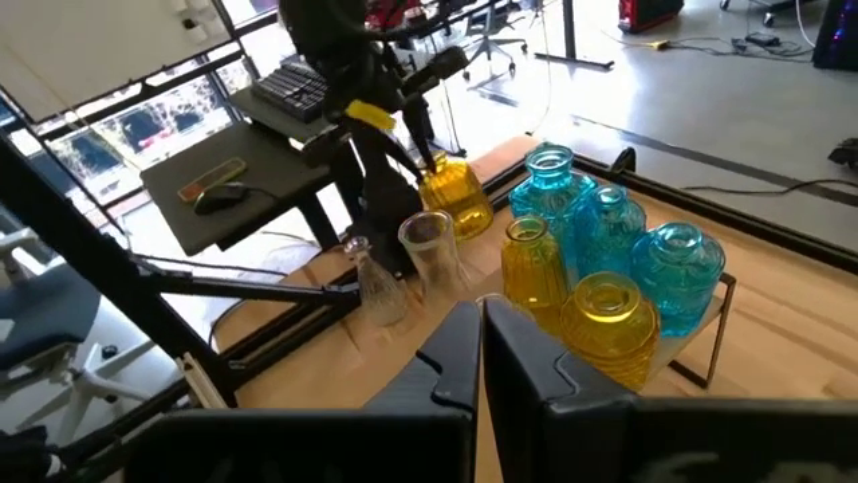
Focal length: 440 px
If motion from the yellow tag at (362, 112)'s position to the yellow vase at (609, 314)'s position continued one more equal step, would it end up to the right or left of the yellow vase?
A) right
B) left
A

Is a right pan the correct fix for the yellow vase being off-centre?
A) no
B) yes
B

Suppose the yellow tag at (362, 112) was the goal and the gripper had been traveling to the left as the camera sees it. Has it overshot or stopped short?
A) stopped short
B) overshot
A

